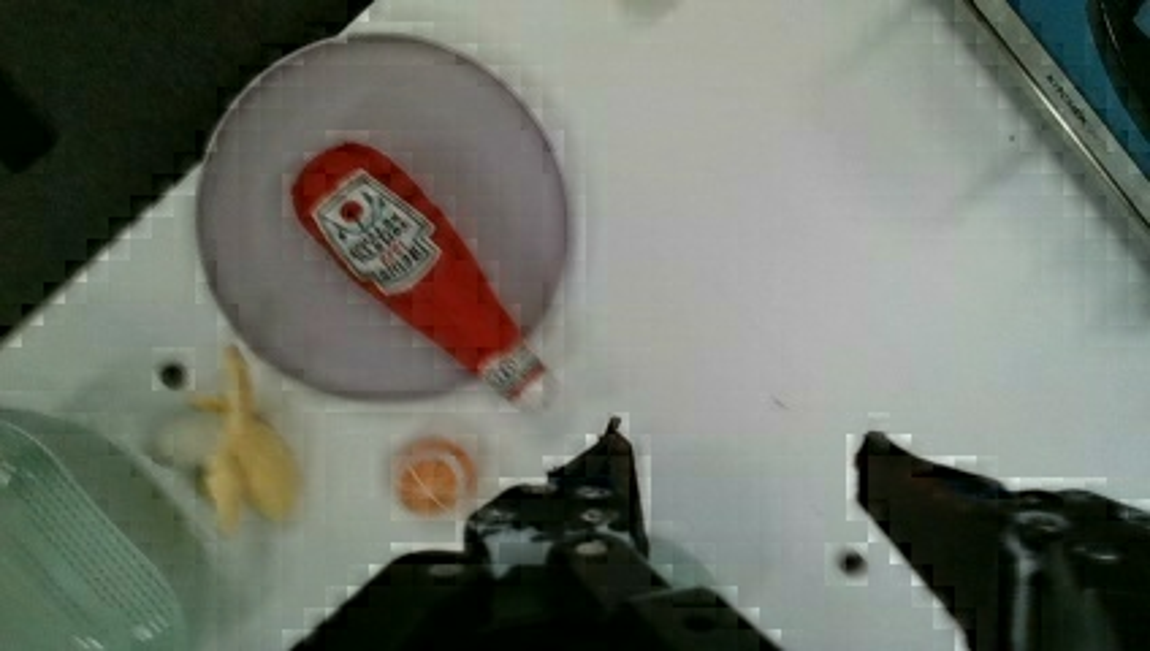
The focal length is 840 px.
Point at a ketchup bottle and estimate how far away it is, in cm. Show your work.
Pixel: (370, 215)
Opposite edges: (316, 158), (542, 401)
Span in the image = √((542 - 316)² + (401 - 158)²) = 332 px
Physical span ≈ 21.8 cm
Distance = focal length × physical span / span in the image = 840 × 21.8 / 332 = 55.2 cm
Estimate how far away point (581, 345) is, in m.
0.57
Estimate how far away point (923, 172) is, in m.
0.58
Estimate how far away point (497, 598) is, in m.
0.11
